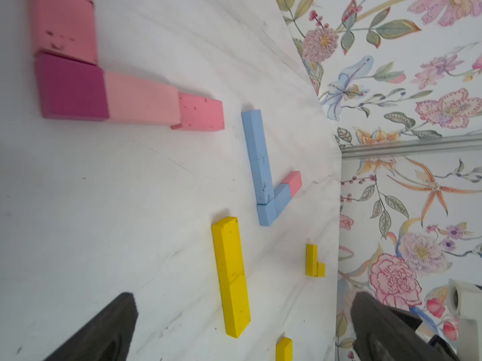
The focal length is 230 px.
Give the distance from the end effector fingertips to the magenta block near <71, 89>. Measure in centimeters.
14.2 cm

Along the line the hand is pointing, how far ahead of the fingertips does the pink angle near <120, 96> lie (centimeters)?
9.6 cm

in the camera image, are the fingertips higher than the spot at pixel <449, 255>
No

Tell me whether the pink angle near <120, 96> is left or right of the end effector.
Left

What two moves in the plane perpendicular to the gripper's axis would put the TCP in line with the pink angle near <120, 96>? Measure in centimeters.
Left: 8.3 cm, up: 6.5 cm

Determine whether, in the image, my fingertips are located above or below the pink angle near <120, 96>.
Below

